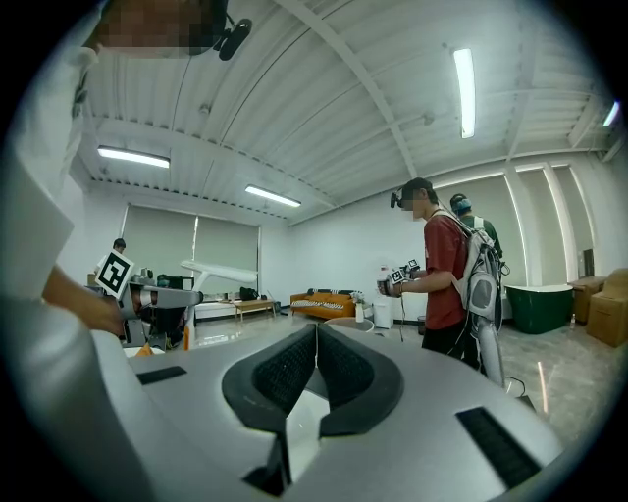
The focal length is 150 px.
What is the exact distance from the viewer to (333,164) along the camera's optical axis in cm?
232.1

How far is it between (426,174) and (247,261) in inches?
183.79

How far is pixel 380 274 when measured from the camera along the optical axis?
2.630 metres

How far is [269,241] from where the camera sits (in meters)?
4.350

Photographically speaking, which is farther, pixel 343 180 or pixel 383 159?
pixel 343 180

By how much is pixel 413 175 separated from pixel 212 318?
523.0 centimetres

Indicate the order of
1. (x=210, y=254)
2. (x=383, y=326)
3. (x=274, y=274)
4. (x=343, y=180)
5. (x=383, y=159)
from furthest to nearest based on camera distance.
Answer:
(x=274, y=274) > (x=210, y=254) > (x=343, y=180) > (x=383, y=326) > (x=383, y=159)

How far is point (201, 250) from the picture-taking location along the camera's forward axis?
3117 millimetres

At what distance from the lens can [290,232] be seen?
16.115ft

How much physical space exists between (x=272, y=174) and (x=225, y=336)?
3005mm

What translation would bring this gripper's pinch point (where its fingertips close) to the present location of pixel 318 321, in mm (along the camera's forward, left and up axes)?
(3098, -32, -1537)

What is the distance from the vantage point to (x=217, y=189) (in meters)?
2.741

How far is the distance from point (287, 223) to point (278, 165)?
266.3 cm

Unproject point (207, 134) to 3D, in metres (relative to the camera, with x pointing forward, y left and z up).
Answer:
(1.404, 1.475, 1.575)

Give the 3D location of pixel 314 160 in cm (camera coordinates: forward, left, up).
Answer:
(221.2, 4.6, 151.0)

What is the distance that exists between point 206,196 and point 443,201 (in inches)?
197.31

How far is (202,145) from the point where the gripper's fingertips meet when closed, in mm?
2602

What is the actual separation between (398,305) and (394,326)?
16.26 inches

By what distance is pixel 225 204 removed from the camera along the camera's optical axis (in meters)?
3.442

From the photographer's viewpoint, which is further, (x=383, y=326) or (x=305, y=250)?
(x=305, y=250)

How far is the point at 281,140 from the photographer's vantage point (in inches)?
69.19

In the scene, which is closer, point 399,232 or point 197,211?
point 399,232

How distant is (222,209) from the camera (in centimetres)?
338.8

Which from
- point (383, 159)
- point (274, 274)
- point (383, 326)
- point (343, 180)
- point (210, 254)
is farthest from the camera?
point (274, 274)

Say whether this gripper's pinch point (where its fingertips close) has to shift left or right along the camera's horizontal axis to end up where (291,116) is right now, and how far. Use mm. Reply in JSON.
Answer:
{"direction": "left", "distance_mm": 295}

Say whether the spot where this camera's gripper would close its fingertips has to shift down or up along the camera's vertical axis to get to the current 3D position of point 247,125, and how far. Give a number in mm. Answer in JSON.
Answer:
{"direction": "up", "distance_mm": 1645}

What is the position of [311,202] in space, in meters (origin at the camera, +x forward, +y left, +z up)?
(3.764, 0.151, 1.294)
